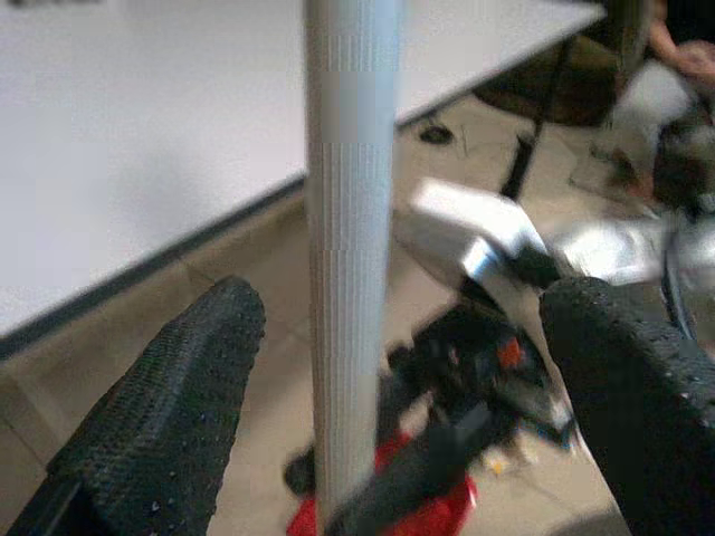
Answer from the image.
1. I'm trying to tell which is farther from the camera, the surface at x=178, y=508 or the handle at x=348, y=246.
the handle at x=348, y=246
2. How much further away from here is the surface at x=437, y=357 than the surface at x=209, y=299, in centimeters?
about 10.2 cm
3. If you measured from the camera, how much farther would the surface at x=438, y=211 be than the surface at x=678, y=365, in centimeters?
about 9.1 cm
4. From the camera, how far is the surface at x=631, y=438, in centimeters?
about 7.3 cm
